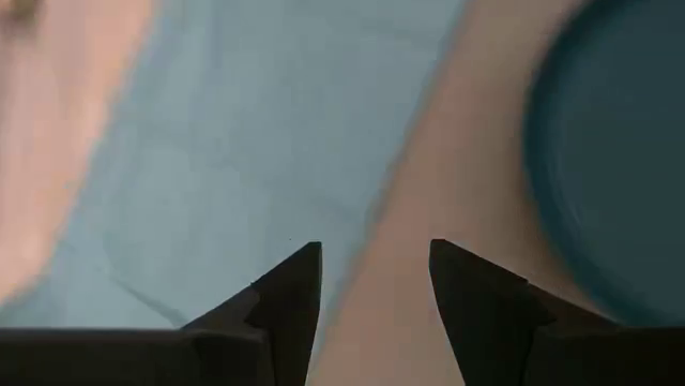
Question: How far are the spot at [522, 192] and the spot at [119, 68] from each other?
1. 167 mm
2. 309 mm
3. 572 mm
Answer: 2

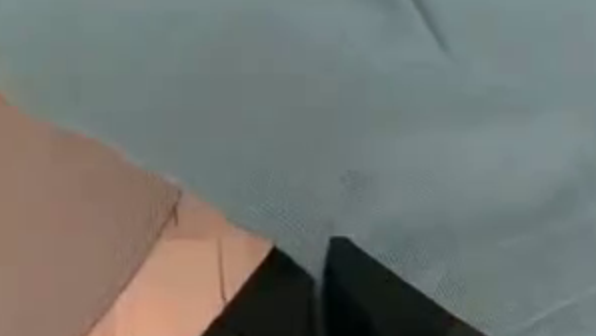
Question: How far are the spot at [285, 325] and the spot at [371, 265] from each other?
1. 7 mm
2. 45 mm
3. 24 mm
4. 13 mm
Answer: 3

